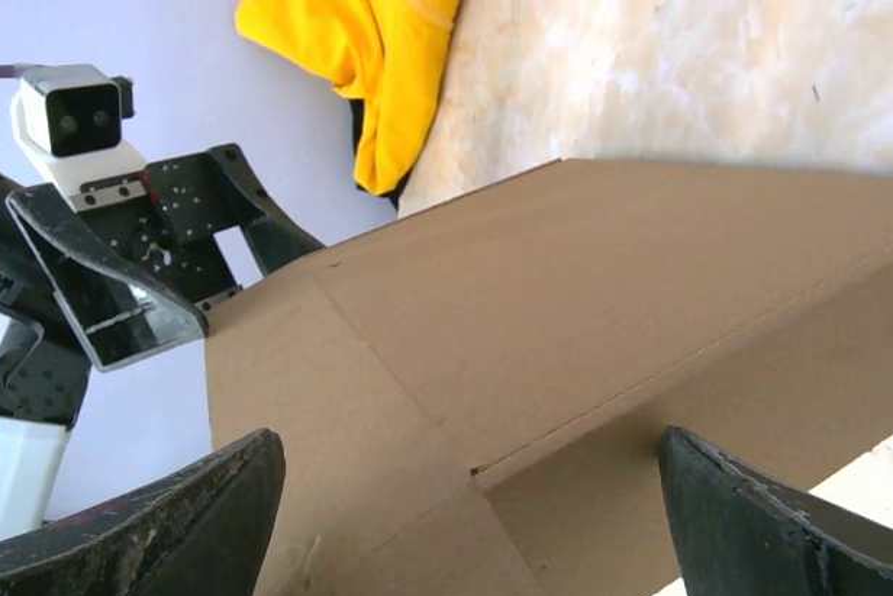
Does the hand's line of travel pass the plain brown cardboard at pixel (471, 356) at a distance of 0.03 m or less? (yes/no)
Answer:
yes
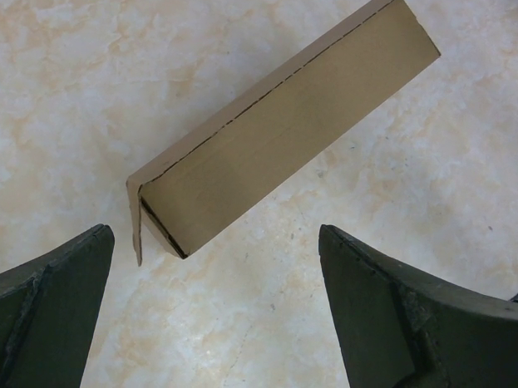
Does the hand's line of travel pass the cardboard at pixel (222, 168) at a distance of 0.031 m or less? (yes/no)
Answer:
no
